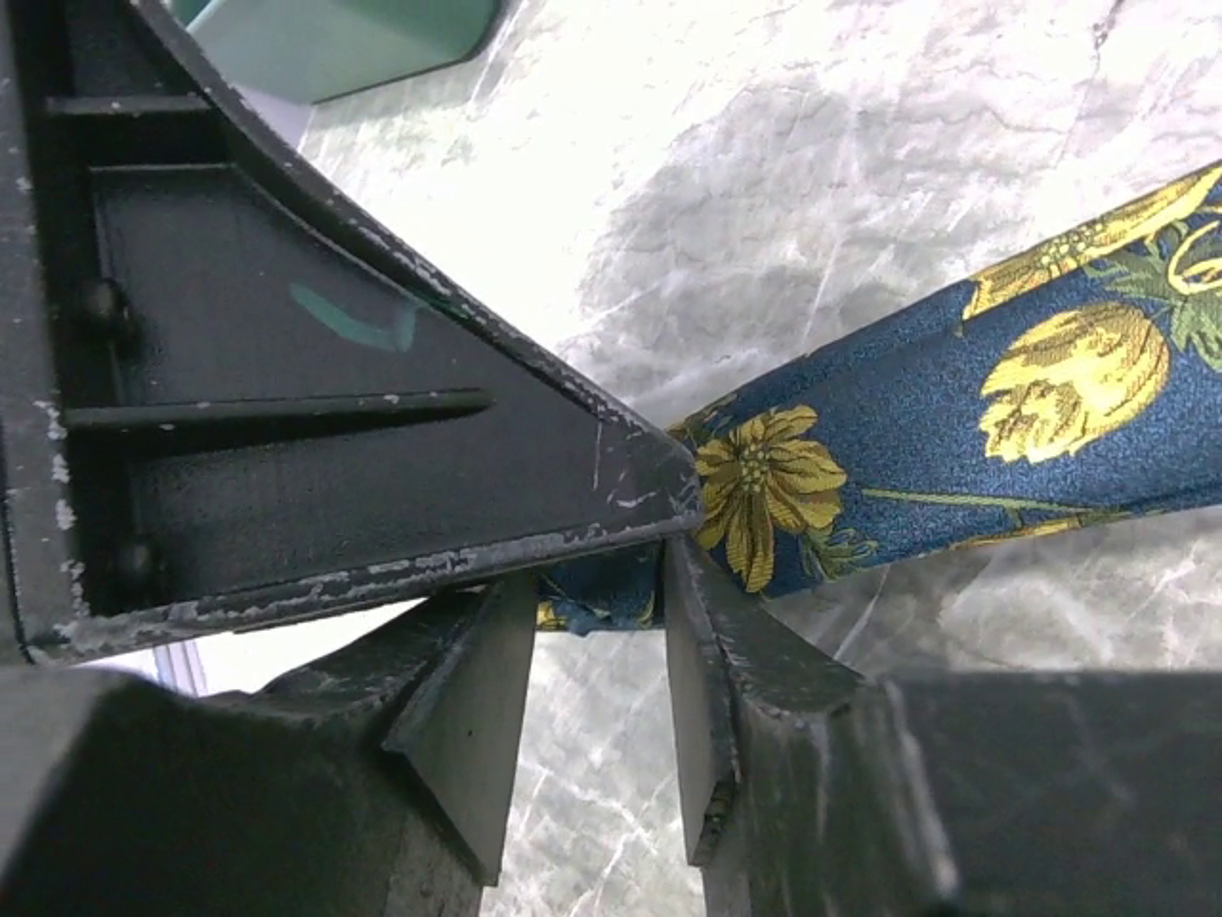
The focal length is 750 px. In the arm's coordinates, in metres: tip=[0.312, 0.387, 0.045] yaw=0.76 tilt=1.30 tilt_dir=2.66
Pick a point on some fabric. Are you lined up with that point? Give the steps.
Fabric: pixel (1041, 400)
Where the gripper would land if lowered vertically: (707, 560)
Offset right in the picture ≈ 0.077 m
Offset up in the picture ≈ 0.015 m
Picture right, in the arm's axes = (cos(yaw), sin(yaw)) = (cos(0.76), sin(0.76)) = (0.725, 0.689)
Picture up, in the arm's axes = (-sin(yaw), cos(yaw)) = (-0.689, 0.725)
Move = offset right * picture right + offset up * picture up = 0.077 * (0.725, 0.689) + 0.015 * (-0.689, 0.725) = (0.045, 0.064) m
Goal = tip + move = (0.312, 0.387) + (0.045, 0.064) = (0.357, 0.451) m
Length of the move = sqrt(0.045^2 + 0.064^2) = 0.078 m
Lined up (within 0.02 m)? 0.078 >= 0.02, so no
